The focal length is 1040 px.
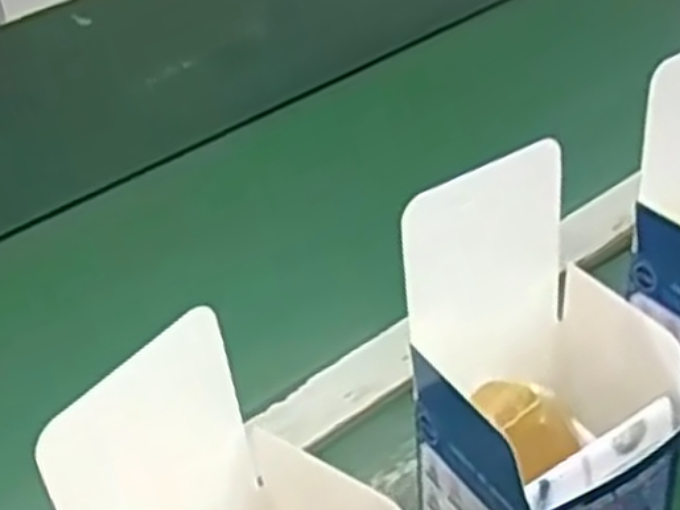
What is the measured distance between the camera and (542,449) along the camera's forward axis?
0.416 meters

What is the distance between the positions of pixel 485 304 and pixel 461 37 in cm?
51.6

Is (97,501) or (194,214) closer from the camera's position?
(97,501)

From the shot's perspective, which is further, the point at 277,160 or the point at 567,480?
the point at 277,160

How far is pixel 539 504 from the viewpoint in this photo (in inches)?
15.01

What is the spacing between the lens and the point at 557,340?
46.1 cm

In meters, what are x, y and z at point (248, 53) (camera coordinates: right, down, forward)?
(-0.077, -0.170, 0.894)

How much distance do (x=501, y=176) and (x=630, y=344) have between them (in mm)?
88

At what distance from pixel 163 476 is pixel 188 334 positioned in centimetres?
5.3

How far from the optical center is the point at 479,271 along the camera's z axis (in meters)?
0.425

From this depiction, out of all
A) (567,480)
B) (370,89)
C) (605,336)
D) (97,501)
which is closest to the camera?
(97,501)

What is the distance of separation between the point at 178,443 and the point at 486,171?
6.24 inches

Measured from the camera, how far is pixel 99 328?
889 millimetres

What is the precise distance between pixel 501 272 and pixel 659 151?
104 mm

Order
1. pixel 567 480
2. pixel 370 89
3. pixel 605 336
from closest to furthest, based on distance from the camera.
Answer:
pixel 567 480 < pixel 605 336 < pixel 370 89

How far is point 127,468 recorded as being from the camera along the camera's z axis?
345 mm

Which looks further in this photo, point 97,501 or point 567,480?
point 567,480

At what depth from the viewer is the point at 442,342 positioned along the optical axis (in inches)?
16.46

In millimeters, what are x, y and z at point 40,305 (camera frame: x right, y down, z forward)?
(-250, 43, 869)

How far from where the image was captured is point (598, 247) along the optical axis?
0.653 m

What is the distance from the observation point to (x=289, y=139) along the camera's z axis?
892mm

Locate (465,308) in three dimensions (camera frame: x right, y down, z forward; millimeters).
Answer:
(51, 22, 423)

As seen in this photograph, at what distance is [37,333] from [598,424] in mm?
551
